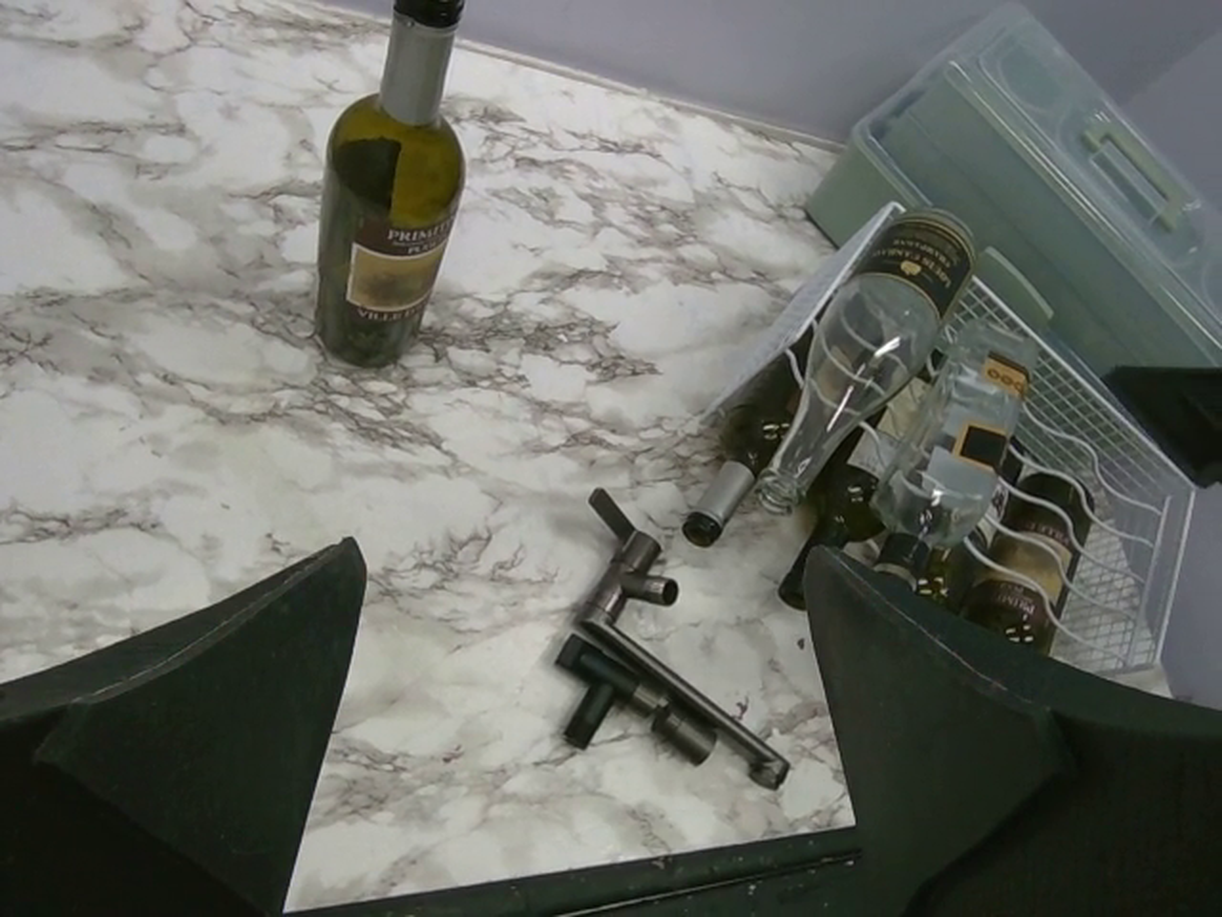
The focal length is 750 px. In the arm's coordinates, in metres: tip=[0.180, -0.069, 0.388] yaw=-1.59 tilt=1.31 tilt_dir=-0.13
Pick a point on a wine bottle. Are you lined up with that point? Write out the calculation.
Wine bottle: at (396, 167)
Where the gripper would land, going straight down: (371, 722)
Error right in the image ≈ -0.043 m (measured in the arm's xy plane; from this camera angle, the point appears right of the landing spot)
Error up in the image ≈ 0.257 m
Image right, in the arm's axes = (cos(yaw), sin(yaw)) = (cos(-1.59), sin(-1.59)) = (-0.019, -1.000)
Image up, in the arm's axes = (-sin(yaw), cos(yaw)) = (1.000, -0.019)
Move = error right · image right + error up · image up = -0.043 · (-0.019, -1.000) + 0.257 · (1.000, -0.019) = (0.258, 0.038) m
Target = tip + move = (0.180, -0.069) + (0.258, 0.038) = (0.438, -0.031) m
Distance to move = √(0.258² + 0.038²) = 0.261 m
Lined up (within 0.02 m)? 0.261 ≥ 0.02, so no
